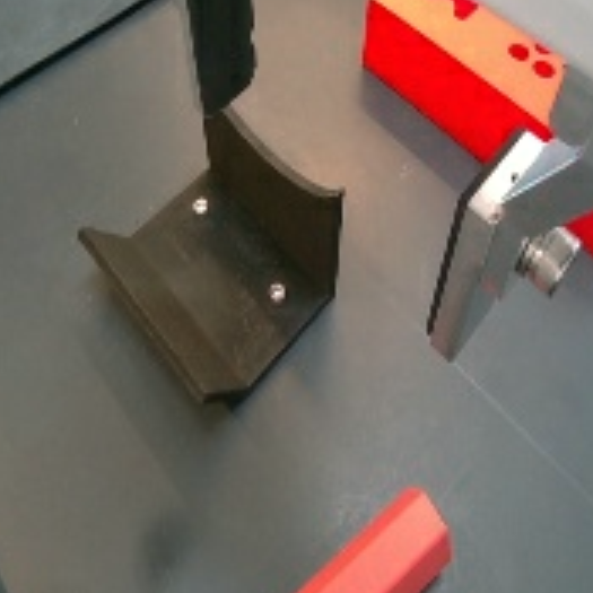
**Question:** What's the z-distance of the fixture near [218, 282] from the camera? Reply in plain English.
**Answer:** Relative to the camera, the fixture near [218, 282] sits at a depth of 13.4 in.

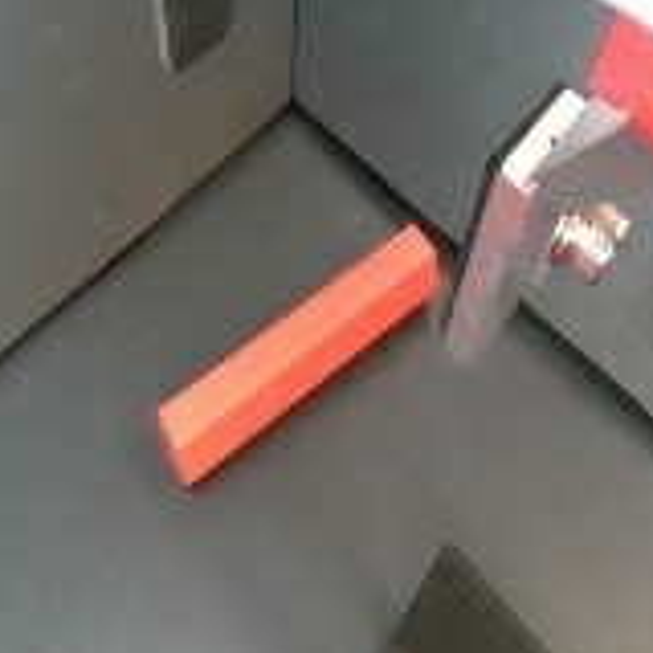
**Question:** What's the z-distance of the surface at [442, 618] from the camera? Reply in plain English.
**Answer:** Relative to the camera, the surface at [442, 618] sits at a depth of 10.1 in.

